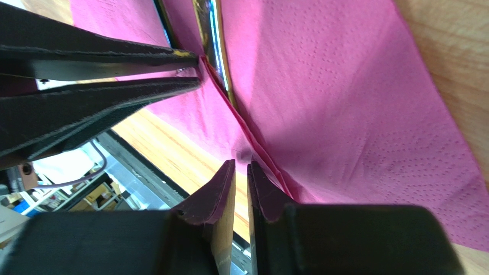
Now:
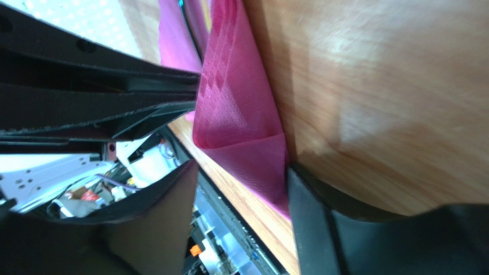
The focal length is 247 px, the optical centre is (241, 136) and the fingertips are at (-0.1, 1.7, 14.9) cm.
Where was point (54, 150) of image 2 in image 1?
out of view
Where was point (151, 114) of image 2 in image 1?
[97, 119]
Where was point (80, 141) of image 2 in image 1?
out of view
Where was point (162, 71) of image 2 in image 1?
[113, 48]
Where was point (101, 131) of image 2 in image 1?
[12, 155]
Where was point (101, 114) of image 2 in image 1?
[14, 138]
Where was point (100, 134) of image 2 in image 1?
[9, 159]
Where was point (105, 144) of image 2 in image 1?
[14, 168]
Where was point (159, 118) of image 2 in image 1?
[107, 119]
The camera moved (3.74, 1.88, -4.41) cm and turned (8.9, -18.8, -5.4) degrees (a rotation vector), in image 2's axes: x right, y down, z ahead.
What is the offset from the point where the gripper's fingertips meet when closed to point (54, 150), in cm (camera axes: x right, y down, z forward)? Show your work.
In image 1: out of view, so can't triangulate
Depth by eye ≈ 14.9 cm
Right of the camera = (x - centre x) · depth / focal length = (54 - 241) · 14.9 / 247 = -11.3 cm
Down from the camera = (y - centre y) · depth / focal length = (150 - 136) · 14.9 / 247 = 0.8 cm
Offset = (right, down, depth) - fingertips = (-11.3, 0.8, 14.9) - (-0.1, 1.7, 14.9) = (-11.2, -0.9, 0.0) cm
Between the fingers? no
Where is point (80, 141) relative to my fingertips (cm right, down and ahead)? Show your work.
In image 1: out of view, so can't triangulate
Depth by eye ≈ 17.0 cm
Right of the camera = (x - centre x) · depth / focal length = (80 - 241) · 17.0 / 247 = -11.1 cm
Down from the camera = (y - centre y) · depth / focal length = (141 - 136) · 17.0 / 247 = 0.3 cm
Offset = (right, down, depth) - fingertips = (-11.1, 0.3, 17.0) - (-0.1, 1.7, 14.9) = (-11.0, -1.4, 2.1) cm
Between the fingers? no
